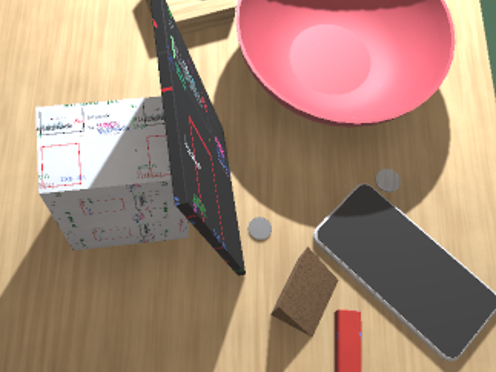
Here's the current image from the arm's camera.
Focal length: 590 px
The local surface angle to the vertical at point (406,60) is 50°.
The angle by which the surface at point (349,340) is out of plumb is 90°.
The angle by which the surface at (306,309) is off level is 46°.
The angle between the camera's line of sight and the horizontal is 68°.
